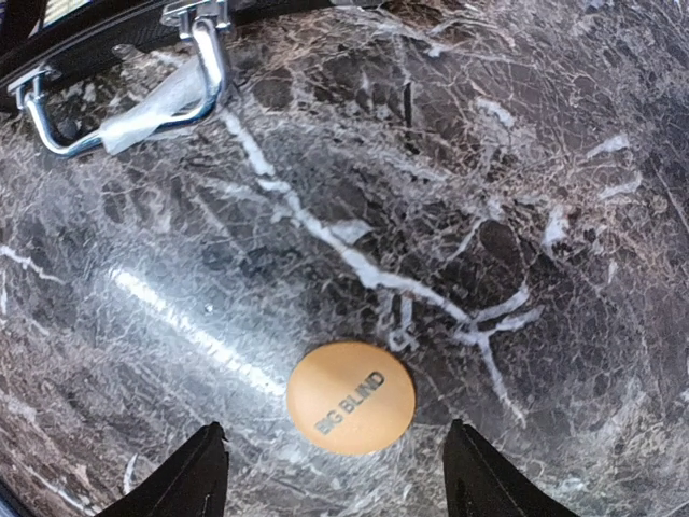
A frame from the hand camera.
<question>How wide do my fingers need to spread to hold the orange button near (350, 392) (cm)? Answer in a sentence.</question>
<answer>In reality, the orange button near (350, 392) is 4.9 centimeters wide.</answer>
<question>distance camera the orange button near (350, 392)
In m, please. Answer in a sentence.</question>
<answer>Seen from the camera, the orange button near (350, 392) lies at a depth of 0.132 meters.</answer>
